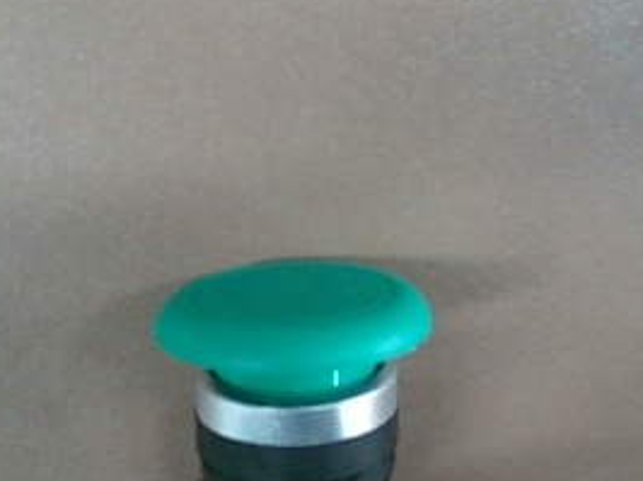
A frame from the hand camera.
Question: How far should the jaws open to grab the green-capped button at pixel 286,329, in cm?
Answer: 3.8 centimeters

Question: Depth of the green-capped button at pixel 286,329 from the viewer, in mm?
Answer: 125 millimeters

